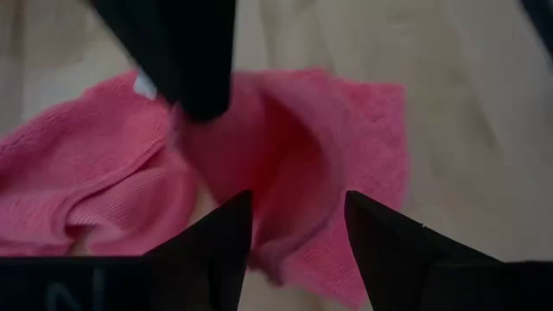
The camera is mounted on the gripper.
**Question:** The point at (275, 56) or the point at (123, 213): which one is nearer the camera?
**Answer:** the point at (123, 213)

**Question:** Estimate the distance that separates the point at (149, 126) and the point at (275, 56). A rough figure will do.
**Answer:** about 5 inches

**Question:** In terms of distance from the camera, does the point at (70, 26) exceed the point at (479, 16)?
**Answer:** yes

